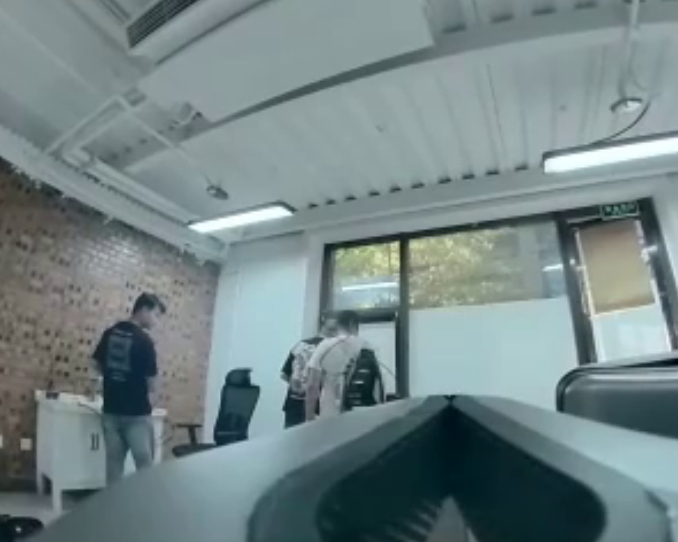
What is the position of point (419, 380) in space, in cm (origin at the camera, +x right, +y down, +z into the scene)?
(70.8, 103.8, 319.4)

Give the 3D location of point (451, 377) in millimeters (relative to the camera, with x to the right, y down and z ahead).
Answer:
(975, 1000, 3040)

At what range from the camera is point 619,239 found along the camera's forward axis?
246.1cm

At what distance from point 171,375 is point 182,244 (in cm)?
139.0

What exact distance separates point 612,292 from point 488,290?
1.155m

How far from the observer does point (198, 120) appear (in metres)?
2.532

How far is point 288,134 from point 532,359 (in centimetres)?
276.8

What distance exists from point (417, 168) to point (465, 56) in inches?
56.88

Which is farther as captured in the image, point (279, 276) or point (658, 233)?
point (279, 276)

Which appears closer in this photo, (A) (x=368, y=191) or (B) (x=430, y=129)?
(B) (x=430, y=129)

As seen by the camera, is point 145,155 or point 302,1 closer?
point 302,1

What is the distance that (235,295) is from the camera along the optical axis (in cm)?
431.8

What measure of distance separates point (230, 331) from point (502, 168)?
3425mm

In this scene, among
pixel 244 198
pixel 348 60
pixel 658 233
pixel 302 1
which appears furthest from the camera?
pixel 244 198

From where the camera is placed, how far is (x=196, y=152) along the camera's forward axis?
306.1cm

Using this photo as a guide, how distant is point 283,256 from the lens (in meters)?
4.124

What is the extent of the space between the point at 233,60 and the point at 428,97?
1.224m

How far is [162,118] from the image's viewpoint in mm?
2598

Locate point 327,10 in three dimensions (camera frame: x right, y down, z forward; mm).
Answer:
(-116, -1082, 1283)

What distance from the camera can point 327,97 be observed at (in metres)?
1.963

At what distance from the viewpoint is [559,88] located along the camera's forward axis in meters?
1.747

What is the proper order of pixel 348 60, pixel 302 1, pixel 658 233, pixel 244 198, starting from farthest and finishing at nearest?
pixel 244 198, pixel 658 233, pixel 348 60, pixel 302 1

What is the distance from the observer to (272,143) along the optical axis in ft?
9.273
